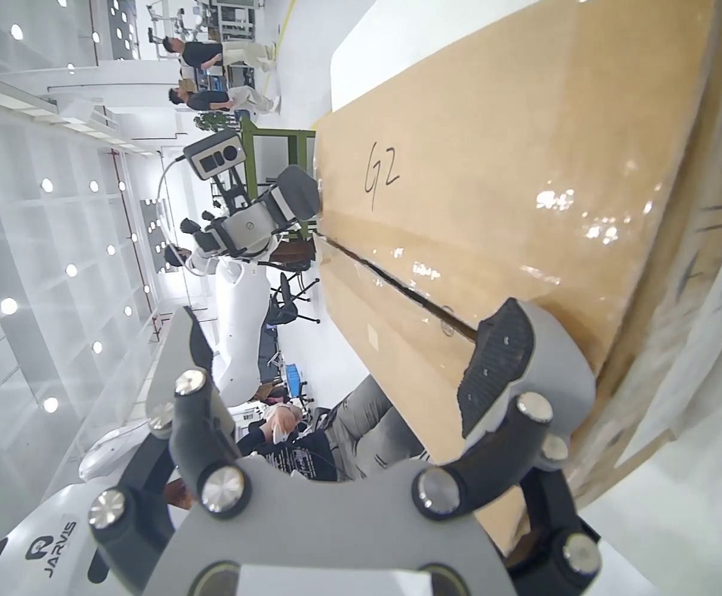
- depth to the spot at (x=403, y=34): 38.7 centimetres
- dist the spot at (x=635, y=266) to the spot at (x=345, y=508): 8.8 centimetres
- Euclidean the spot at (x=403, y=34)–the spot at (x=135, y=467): 54.4 centimetres
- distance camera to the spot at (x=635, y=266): 6.9 centimetres
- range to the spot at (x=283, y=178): 31.1 centimetres
